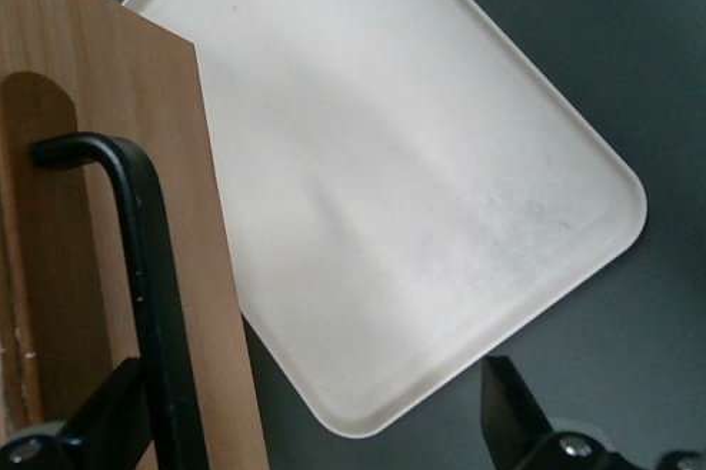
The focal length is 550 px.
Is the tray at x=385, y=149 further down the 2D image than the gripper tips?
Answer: no
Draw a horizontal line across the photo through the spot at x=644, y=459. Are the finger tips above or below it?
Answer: above
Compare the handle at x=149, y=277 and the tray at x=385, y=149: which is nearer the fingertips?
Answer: the handle
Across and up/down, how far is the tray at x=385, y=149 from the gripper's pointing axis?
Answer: right: 3.4 cm; up: 4.3 cm
